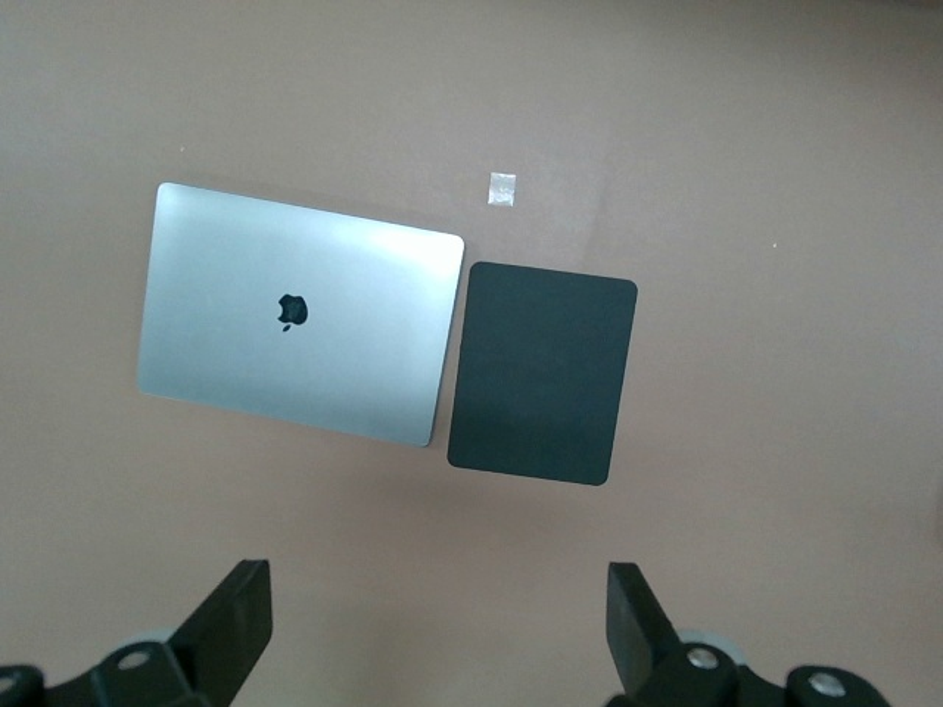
hand lateral shift for the laptop @ (302,315) (cm)	left by 16.0
jaw tips to the small pale scrap @ (503,183) forward along the gripper's axis (cm)	40.0
in-hand camera vertical offset from the gripper's centerline to the laptop @ (302,315) (cm)	up by 7.0
lateral correction for the small pale scrap @ (503,183) (cm)	right by 3.5
the laptop @ (302,315) forward distance from tips along the tool axis (cm)	40.3
the small pale scrap @ (503,183) above/below tool axis (wrist cam) (cm)	up by 19.7
